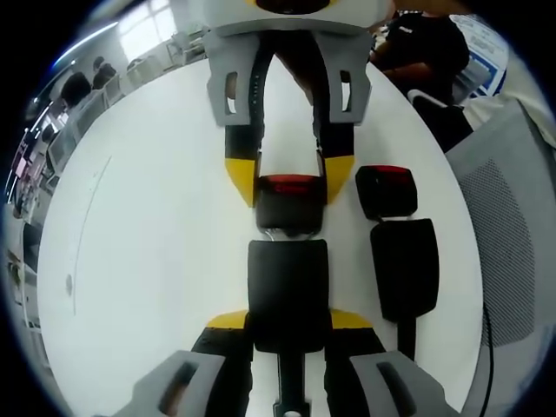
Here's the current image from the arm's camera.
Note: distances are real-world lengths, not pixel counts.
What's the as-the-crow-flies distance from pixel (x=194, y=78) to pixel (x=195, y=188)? 352 mm
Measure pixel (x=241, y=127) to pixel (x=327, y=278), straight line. 107 mm
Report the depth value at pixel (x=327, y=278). 101 mm
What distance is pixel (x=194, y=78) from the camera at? 294 mm
